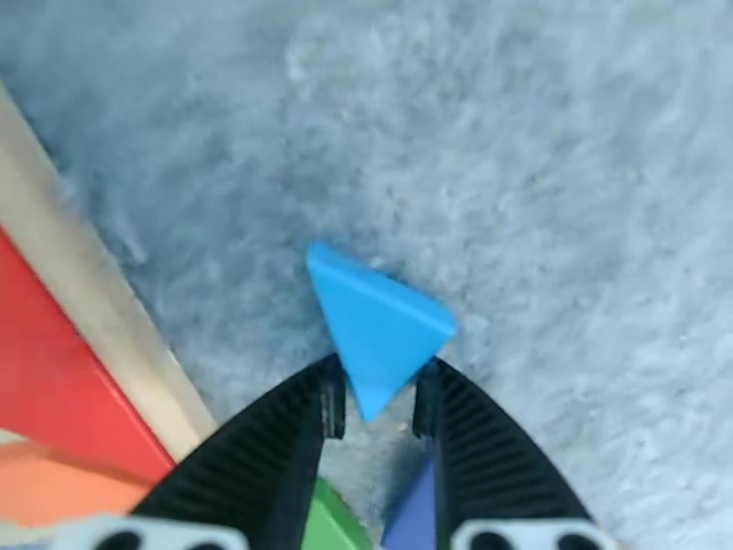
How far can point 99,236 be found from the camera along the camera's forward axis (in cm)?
10.1

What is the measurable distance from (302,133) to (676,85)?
0.062m

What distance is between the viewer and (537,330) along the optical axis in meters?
0.112

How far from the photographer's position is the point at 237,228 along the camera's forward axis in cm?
10.1

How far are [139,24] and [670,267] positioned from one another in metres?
0.105

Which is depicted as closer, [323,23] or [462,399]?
[323,23]

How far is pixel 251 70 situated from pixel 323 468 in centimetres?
10.1

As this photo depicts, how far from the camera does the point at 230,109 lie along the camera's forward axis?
8.8 centimetres

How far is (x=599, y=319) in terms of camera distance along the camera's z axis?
11.0cm

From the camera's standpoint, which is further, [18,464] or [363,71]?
[18,464]

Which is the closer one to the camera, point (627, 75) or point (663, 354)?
point (627, 75)

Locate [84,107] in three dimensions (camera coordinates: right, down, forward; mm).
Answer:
(-50, -29, 89)

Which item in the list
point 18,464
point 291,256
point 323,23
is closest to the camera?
point 323,23

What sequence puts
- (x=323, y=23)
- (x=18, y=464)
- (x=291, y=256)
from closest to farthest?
(x=323, y=23) < (x=291, y=256) < (x=18, y=464)

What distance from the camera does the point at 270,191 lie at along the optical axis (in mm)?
96

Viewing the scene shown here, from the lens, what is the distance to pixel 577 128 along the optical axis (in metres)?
0.089

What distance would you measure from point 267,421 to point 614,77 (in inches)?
3.35

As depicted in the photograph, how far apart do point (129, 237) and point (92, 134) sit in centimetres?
2.0

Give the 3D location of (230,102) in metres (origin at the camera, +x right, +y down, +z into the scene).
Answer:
(-0.025, -0.029, 0.088)

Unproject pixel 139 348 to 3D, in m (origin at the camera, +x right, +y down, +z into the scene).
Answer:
(-0.049, 0.015, 0.106)

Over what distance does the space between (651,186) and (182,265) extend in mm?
91

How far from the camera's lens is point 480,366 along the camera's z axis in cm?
11.8

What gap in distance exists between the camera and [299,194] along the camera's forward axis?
9.6cm
